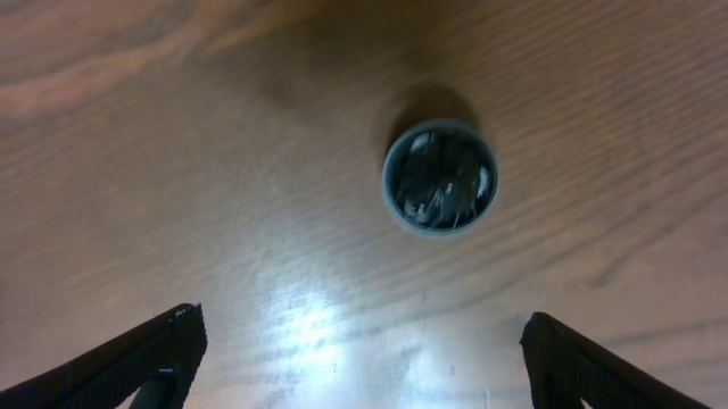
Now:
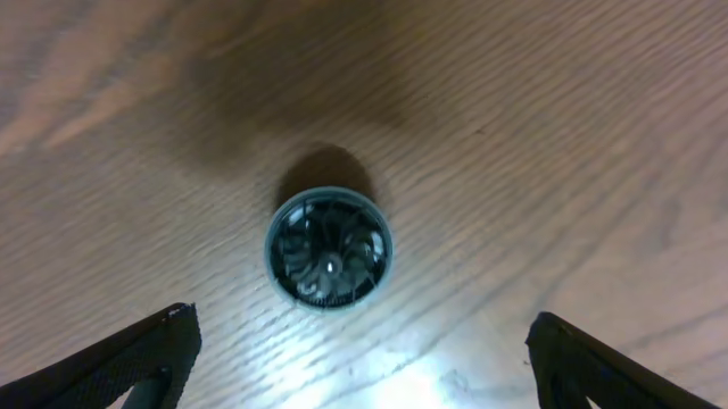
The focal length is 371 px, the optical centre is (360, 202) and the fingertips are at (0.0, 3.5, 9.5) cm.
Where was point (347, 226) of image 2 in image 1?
[463, 159]
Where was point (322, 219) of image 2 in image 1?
[442, 149]
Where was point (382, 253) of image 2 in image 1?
[487, 190]
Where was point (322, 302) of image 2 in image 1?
[425, 224]
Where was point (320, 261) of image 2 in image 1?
[438, 183]
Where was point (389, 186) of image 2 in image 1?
[495, 135]
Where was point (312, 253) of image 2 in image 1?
[428, 177]
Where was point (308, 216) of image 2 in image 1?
[429, 146]
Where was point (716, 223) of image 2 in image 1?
out of view
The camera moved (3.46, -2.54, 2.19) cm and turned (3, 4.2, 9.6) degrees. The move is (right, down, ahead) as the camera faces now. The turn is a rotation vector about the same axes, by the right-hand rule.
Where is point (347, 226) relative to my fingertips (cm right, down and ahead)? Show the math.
Same point in image 1: (463, 159)
Lens distortion: small
With the camera's turn undone = (463, 159) rotated by (-3, -4.2, -9.6) degrees = (427, 165)
Disparity in x = 427 - 347 = 80 px
Pixels from centre = 427 - 360 = 67 px
Depth = (focal length * move right - pixels from centre * move ahead) / disparity = (371 * 3.46 - 67 * 2.19) / 80 = (1283.66 - 146.73) / 80 = 1136.93 / 80 = 14.2 cm
Right of the camera = (x - centre x) * depth / focal length = (347 - 360) * 14.2 / 371 = -0.5 cm
Down from the camera = (y - centre y) * depth / focal length = (226 - 202) * 14.2 / 371 = 0.9 cm
Offset = (right, down, depth) - fingertips = (-0.5, 0.9, 14.2) - (0.0, 3.5, 9.5) = (-0.5, -2.6, 4.7) cm
Between the fingers? no
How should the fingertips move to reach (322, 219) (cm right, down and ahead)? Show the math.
Same point in image 1: (442, 149)
Lens distortion: small
With the camera's turn undone = (442, 149) rotated by (-3, -4.2, -9.6) degrees = (405, 159)
Disparity in x = 405 - 322 = 83 px
Pixels from centre = 405 - 360 = 45 px
Depth = (focal length * move right - pixels from centre * move ahead) / disparity = (371 * 3.46 - 45 * 2.19) / 83 = (1283.66 - 98.55) / 83 = 1185.11 / 83 = 14.3 cm
Right of the camera = (x - centre x) * depth / focal length = (322 - 360) * 14.3 / 371 = -1.5 cm
Down from the camera = (y - centre y) * depth / focal length = (219 - 202) * 14.3 / 371 = 0.7 cm
Offset = (right, down, depth) - fingertips = (-1.5, 0.7, 14.3) - (0.0, 3.5, 9.5) = (-1.5, -2.8, 4.8) cm
Between the fingers? no
